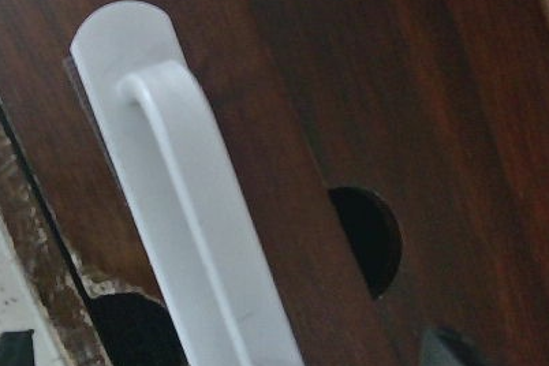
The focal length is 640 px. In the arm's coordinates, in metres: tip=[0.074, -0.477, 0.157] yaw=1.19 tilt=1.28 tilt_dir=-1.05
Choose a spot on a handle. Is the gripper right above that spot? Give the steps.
Handle: at (212, 299)
Going straight down, the gripper lands at: (236, 323)
Error right in the image ≈ -0.011 m
Error up in the image ≈ -0.009 m, ignoring height (the point only appears above the landing spot because of the viewpoint)
Image right, in the arm's axes = (cos(yaw), sin(yaw)) = (cos(1.19), sin(1.19)) = (0.372, 0.928)
Image up, in the arm's axes = (-sin(yaw), cos(yaw)) = (-0.928, 0.372)
Move = error right × image right + error up × image up = -0.011 × (0.372, 0.928) + (-0.009) × (-0.928, 0.372) = (0.004, -0.014) m
Goal = tip + move = (0.074, -0.477) + (0.004, -0.014) = (0.078, -0.491) m
Length of the move = √(0.004² + (-0.014)²) = 0.015 m
Lined up (within 0.02 m)? 0.015 < 0.02, so yes
